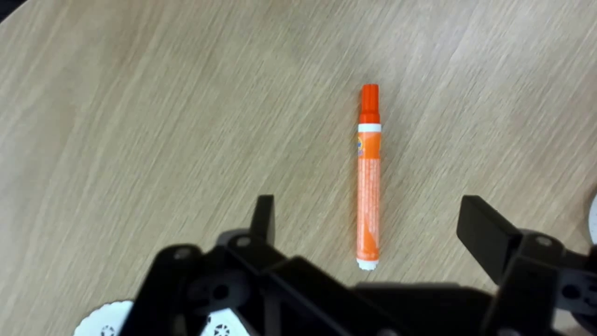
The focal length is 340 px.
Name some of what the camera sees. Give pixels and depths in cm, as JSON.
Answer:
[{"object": "marker", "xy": [368, 186], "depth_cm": 23.8}]

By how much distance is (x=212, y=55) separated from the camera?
10.15 inches

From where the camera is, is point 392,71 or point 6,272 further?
point 6,272

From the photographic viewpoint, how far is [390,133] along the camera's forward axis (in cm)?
25.0

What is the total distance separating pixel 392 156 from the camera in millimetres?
251

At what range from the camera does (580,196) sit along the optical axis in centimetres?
24.2

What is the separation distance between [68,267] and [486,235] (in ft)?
0.988

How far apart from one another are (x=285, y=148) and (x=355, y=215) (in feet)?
0.238

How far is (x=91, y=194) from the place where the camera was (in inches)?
10.69

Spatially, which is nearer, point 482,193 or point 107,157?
point 482,193

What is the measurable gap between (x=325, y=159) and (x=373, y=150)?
0.123 ft

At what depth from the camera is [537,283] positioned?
88 millimetres

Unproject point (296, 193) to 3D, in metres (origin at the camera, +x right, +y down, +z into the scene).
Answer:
(-0.003, 0.019, 0.258)

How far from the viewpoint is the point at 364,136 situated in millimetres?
237

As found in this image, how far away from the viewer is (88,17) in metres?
0.265

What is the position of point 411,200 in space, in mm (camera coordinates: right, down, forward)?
(81, 23, 251)

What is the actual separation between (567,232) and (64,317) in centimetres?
39.1
